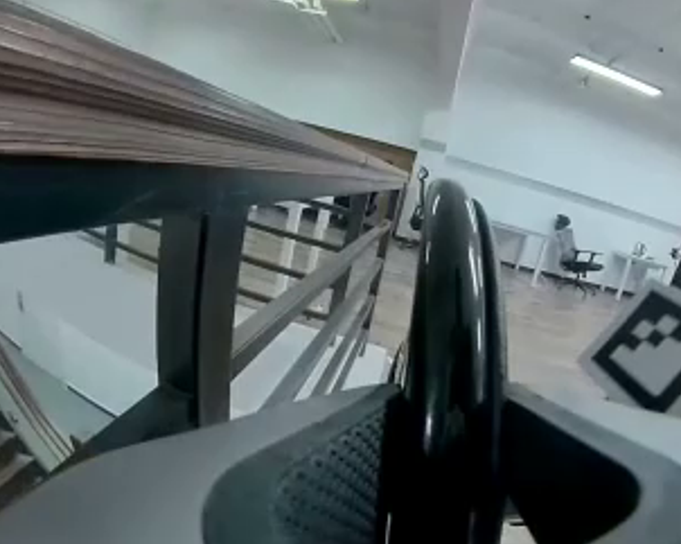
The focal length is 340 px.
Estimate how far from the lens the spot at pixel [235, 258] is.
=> 0.27 m
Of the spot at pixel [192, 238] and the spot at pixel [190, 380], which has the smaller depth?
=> the spot at pixel [192, 238]
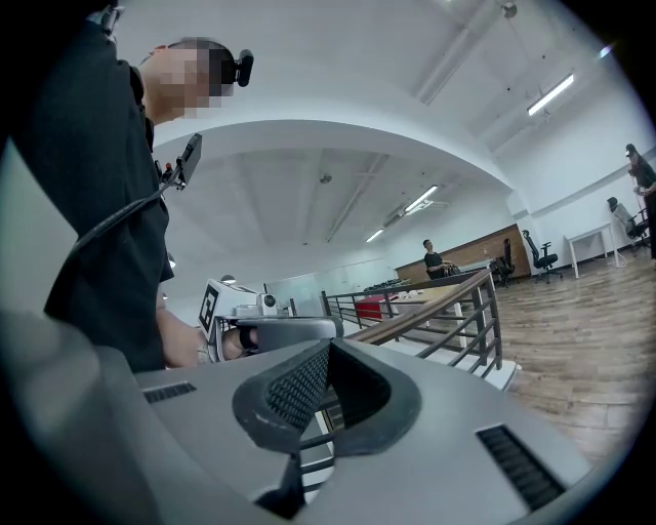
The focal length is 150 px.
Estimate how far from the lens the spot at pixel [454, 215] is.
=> 3.97 m
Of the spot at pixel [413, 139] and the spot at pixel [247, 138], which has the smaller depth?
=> the spot at pixel [247, 138]
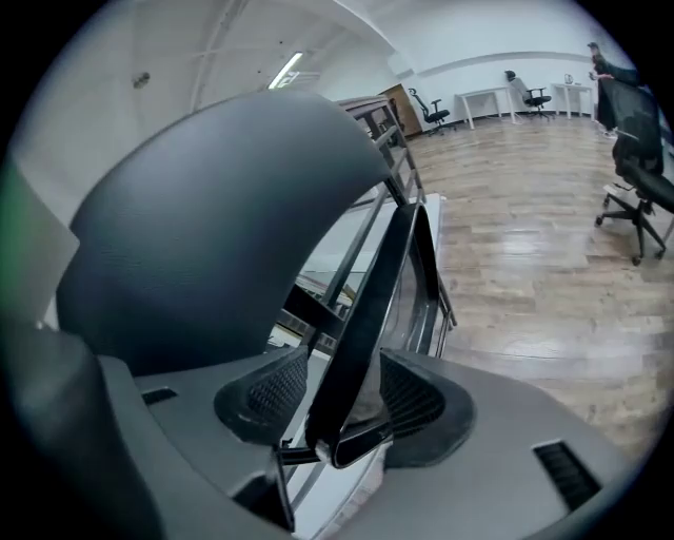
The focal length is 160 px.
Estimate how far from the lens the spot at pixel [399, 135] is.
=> 0.88 m
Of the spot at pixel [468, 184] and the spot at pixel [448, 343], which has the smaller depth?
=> the spot at pixel [448, 343]
